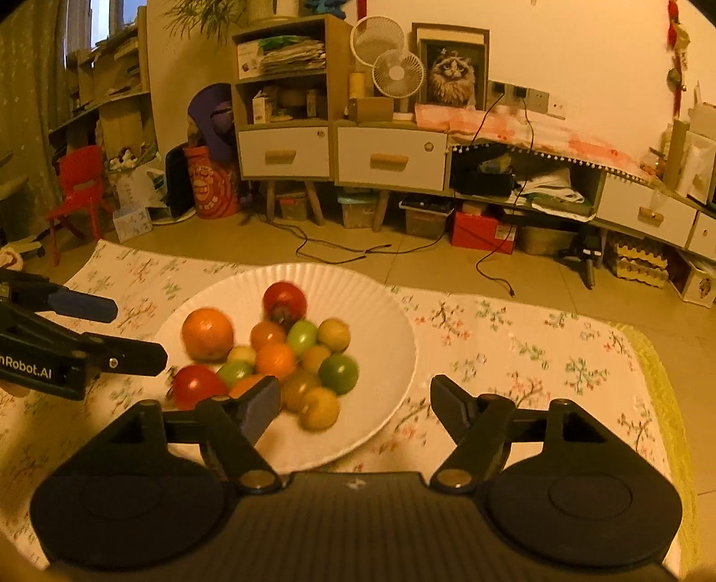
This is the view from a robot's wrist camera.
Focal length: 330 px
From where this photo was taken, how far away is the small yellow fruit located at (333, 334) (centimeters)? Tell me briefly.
The distance from the camera to the small yellow fruit located at (333, 334) is 25.5 cm.
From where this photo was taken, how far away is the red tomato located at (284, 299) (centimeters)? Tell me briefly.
The distance from the camera to the red tomato located at (284, 299) is 27.0 cm.
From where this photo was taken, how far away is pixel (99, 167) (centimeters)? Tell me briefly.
The distance from the camera to pixel (99, 167) is 121.8 cm.
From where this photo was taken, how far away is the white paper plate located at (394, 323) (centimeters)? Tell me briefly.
The distance from the camera to the white paper plate located at (394, 323) is 25.9 cm.
